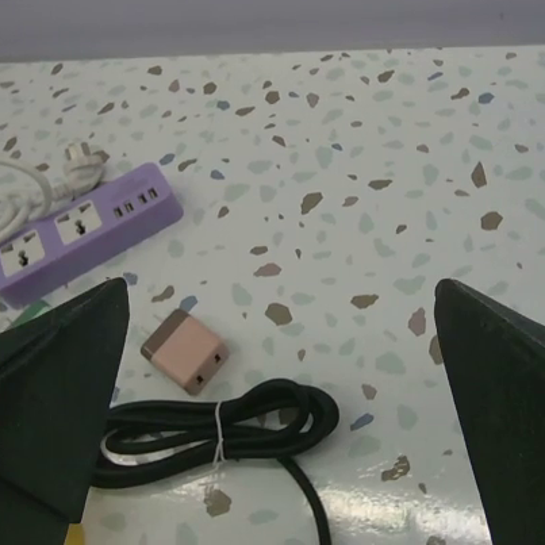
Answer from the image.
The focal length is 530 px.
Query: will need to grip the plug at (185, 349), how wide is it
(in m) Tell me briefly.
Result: Measured across, the plug at (185, 349) comes to 0.050 meters.
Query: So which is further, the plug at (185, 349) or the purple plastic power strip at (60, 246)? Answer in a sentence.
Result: Of the plug at (185, 349) and the purple plastic power strip at (60, 246), the more remote from the camera is the purple plastic power strip.
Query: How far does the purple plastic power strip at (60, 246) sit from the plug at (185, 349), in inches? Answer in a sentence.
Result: A string stretched from the plug at (185, 349) to the purple plastic power strip at (60, 246) would measure 5.6 inches.
